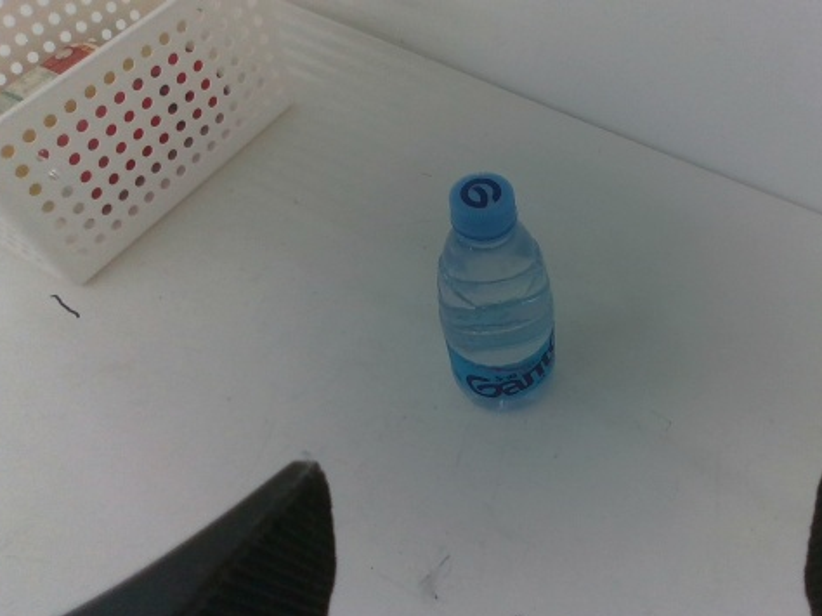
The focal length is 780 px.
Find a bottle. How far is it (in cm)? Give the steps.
Pixel: (491, 276)
Edge pixels: (438, 294), (548, 288)
Span in the image = √((548 - 438)² + (294 - 288)²) = 110 px
Actual span ≈ 6.0 cm
Distance = focal length × actual span / span in the image = 780 × 6.0 / 110 = 42.5 cm
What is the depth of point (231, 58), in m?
0.579
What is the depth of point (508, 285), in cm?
40.5
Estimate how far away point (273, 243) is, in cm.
57.7
